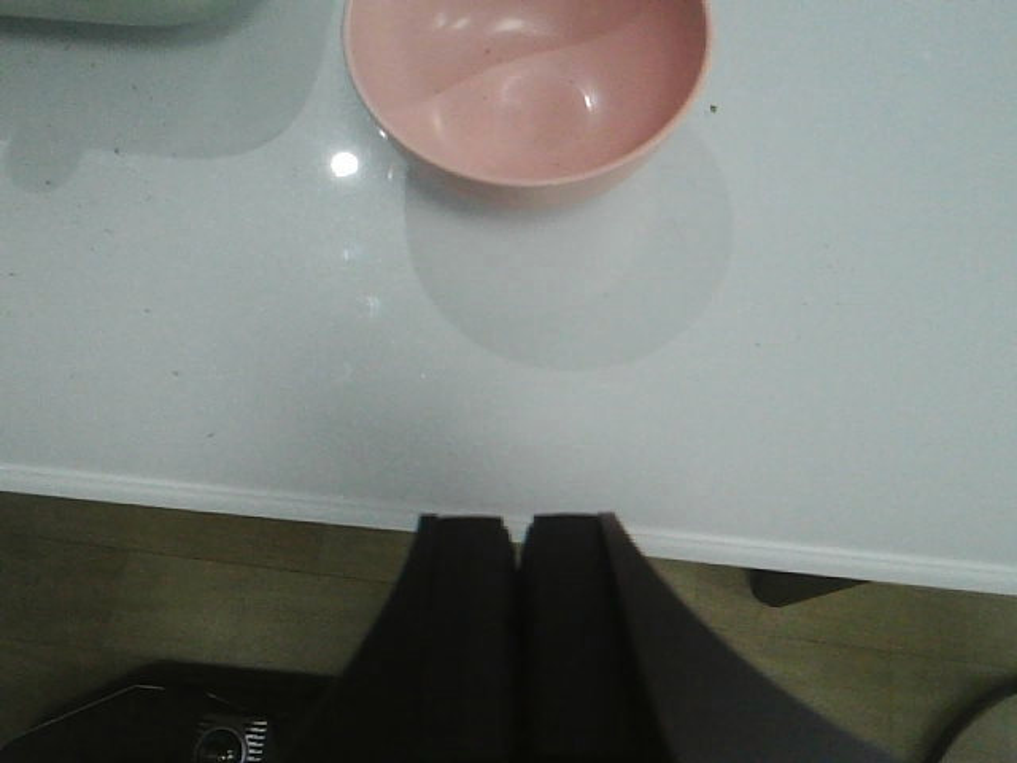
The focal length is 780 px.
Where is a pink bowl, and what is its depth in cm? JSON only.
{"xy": [537, 102], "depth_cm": 33.0}
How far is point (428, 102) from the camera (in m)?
0.326
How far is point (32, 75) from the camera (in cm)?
35.0
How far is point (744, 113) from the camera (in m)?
0.345
